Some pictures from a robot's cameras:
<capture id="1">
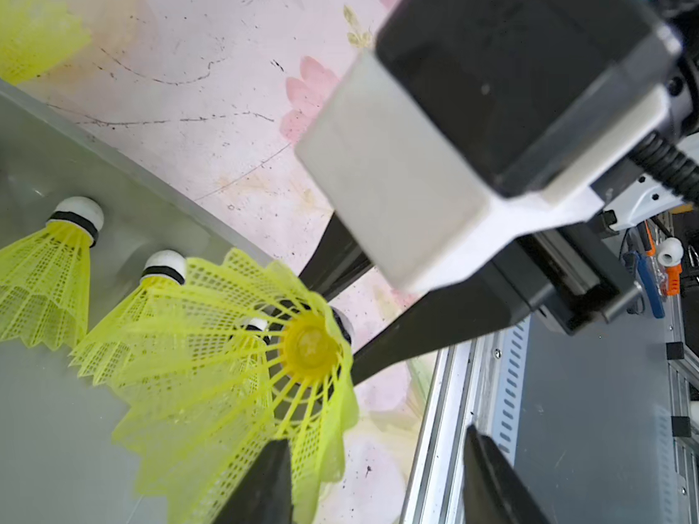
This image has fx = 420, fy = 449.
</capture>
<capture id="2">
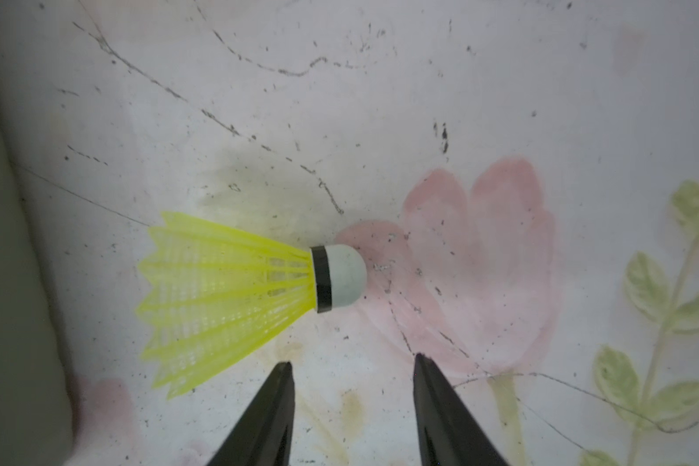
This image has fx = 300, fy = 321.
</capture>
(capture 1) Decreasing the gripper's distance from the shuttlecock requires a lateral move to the left.
